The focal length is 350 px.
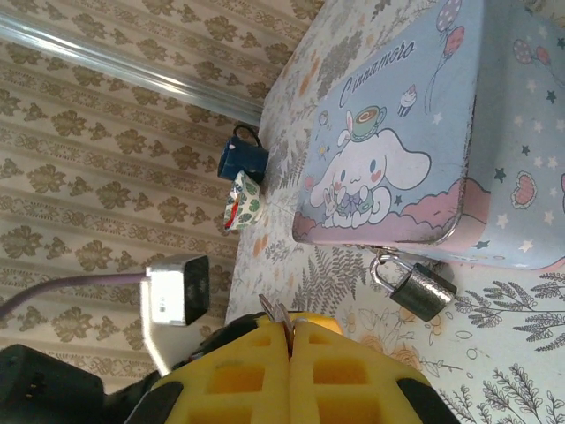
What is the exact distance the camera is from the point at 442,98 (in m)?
0.157

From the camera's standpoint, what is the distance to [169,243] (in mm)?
801

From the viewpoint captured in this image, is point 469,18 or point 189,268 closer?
point 469,18

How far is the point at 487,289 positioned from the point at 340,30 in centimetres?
45.1

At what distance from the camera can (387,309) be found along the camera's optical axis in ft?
0.880

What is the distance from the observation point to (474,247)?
0.474ft

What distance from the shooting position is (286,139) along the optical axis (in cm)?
63.5

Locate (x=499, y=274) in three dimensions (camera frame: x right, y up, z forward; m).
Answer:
(0.119, -0.035, 0.190)

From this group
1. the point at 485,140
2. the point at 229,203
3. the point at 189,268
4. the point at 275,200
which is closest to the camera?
the point at 485,140

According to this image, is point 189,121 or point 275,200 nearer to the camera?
point 275,200

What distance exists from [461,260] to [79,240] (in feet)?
2.487

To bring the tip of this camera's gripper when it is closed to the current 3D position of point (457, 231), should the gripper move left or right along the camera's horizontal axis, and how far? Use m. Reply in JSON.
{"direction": "right", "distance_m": 0.067}

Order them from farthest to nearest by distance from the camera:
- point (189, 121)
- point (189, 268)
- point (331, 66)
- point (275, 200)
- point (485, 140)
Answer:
point (189, 121)
point (275, 200)
point (331, 66)
point (189, 268)
point (485, 140)

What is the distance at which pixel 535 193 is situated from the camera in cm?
14.8

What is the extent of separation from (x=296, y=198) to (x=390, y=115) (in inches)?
12.80

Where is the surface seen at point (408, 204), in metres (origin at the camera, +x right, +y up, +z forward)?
(0.058, 0.003, 0.163)

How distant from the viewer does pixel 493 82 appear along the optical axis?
0.476 ft

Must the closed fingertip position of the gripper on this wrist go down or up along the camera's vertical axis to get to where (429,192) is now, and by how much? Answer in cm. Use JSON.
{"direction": "up", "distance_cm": 4.4}

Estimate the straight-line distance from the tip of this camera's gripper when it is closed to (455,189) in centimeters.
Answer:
9.2

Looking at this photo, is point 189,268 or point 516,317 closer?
point 516,317

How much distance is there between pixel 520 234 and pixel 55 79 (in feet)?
3.154

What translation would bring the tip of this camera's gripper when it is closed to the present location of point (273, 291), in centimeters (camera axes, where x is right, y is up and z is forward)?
(-1.9, -8.1, 41.5)

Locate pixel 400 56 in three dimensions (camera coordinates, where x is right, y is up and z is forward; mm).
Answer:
(67, 90, 198)

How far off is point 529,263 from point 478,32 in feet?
0.359

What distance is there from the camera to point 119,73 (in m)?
0.840

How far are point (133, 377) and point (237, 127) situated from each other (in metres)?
0.559

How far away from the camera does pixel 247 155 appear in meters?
0.697
